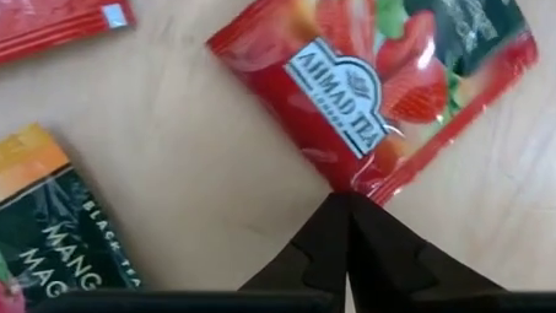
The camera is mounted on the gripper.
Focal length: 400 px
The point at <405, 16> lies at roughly 10.1 cm from the camera.
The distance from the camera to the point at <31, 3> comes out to 9.1 cm.
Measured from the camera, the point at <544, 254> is 12.0 cm away.
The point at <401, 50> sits 10.2 cm from the camera.
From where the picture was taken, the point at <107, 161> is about 10.0 cm away.
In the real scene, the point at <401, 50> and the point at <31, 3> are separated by 8.8 cm, point to point.
